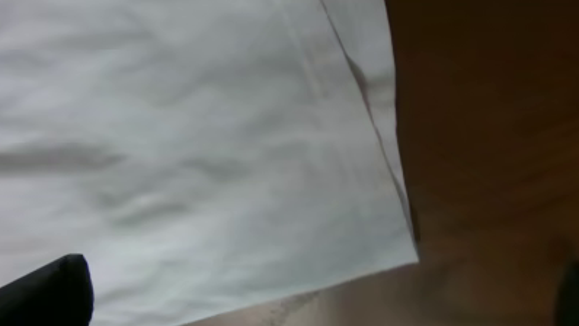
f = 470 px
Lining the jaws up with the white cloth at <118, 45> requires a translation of 9.6 centimetres left and 1.3 centimetres up.
